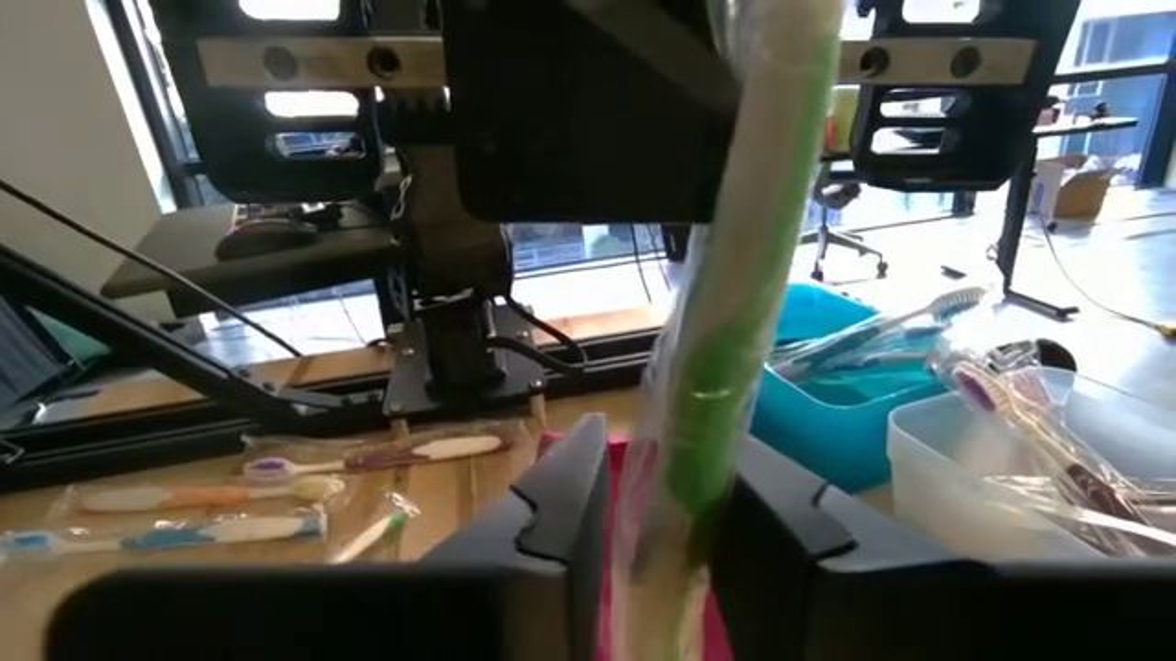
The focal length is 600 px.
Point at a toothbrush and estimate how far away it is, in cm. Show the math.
Location: (140, 498)
Edges: (81, 502), (341, 486)
Size in pixels = √((341 - 81)² + (502 - 486)²) = 260 px
Real size ≈ 17.8 cm
Distance = focal length × real size / size in pixels = 600 × 17.8 / 260 = 41.1 cm
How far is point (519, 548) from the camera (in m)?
0.059
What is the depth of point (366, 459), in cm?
41.2
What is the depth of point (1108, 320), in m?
2.383
